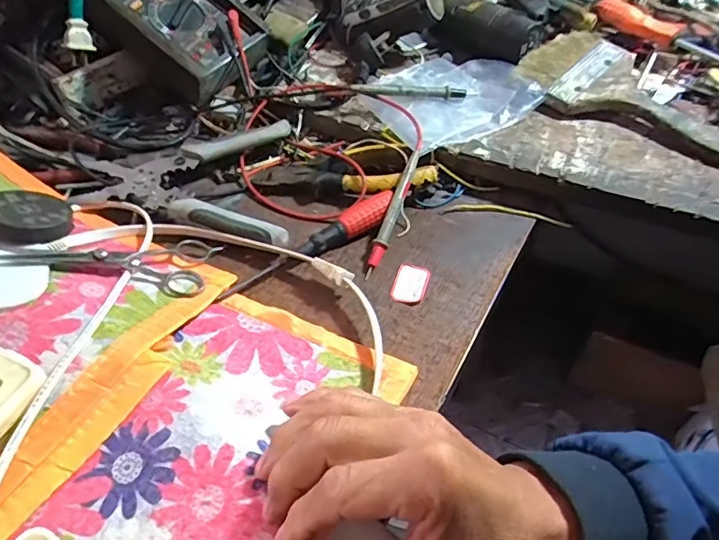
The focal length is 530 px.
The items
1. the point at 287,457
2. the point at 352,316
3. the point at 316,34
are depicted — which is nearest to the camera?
the point at 287,457

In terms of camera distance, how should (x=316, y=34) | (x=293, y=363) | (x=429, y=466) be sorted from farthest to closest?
(x=316, y=34) → (x=293, y=363) → (x=429, y=466)

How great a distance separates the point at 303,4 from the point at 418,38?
0.14m

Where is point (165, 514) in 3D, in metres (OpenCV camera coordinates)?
(-0.099, 0.125, 0.272)

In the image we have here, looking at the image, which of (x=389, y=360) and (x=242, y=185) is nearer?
(x=389, y=360)

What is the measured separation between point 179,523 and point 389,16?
50.8 cm

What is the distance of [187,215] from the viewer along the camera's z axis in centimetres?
42.3

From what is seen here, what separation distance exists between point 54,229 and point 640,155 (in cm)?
47.4

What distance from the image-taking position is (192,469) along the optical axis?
284 mm

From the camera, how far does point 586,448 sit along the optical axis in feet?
1.01

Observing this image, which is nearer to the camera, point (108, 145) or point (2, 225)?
point (2, 225)

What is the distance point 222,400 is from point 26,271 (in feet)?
0.53

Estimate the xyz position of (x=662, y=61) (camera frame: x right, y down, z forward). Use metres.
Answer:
(0.318, -0.219, 0.553)

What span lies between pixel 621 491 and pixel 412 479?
0.419ft

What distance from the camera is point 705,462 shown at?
12.47 inches

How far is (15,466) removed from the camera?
278mm

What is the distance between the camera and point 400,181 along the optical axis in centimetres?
43.8

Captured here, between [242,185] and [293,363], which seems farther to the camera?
[242,185]

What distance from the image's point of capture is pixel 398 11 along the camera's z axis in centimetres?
54.9

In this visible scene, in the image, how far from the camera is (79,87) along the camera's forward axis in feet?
1.74

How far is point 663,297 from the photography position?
1.21m

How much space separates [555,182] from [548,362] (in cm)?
96.3

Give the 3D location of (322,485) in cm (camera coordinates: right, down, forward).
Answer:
(-1.6, 9.5, 23.5)
